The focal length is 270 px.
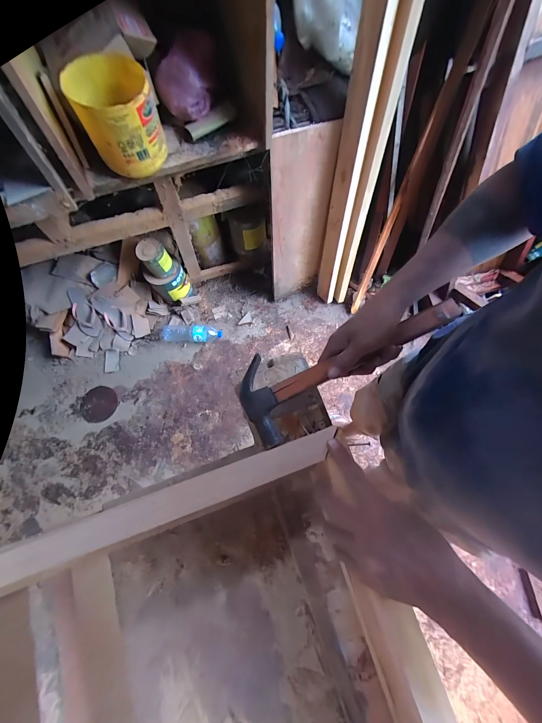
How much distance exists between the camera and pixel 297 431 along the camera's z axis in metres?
0.36

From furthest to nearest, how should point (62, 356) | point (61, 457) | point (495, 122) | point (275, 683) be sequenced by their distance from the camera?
point (62, 356), point (61, 457), point (495, 122), point (275, 683)

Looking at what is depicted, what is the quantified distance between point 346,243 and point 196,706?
1.34 m

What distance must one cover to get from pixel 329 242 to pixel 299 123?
0.46 m

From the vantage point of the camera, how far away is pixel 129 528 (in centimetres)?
28.7

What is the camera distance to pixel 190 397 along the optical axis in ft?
4.00

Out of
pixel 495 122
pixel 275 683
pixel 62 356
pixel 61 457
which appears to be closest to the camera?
pixel 275 683

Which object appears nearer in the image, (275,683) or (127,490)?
(275,683)

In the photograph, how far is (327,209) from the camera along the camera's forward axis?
1.03m

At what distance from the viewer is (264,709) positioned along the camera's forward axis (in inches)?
13.21

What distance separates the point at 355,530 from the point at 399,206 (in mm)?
1306

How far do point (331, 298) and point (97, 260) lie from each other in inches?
42.87

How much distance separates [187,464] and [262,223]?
104.0cm

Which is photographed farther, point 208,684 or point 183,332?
point 183,332

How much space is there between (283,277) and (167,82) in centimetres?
75.1

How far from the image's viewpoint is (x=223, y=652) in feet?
1.16

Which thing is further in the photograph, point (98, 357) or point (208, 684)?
point (98, 357)

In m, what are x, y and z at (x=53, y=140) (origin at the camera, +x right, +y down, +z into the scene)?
(-0.451, -0.457, 0.556)

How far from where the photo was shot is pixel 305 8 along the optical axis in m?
0.67

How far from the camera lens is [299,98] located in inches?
30.93

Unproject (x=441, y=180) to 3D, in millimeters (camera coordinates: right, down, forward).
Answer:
(594, -631, 937)

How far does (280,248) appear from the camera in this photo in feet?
3.74

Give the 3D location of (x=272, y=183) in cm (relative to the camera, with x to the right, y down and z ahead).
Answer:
(0.6, -59.6, 89.8)
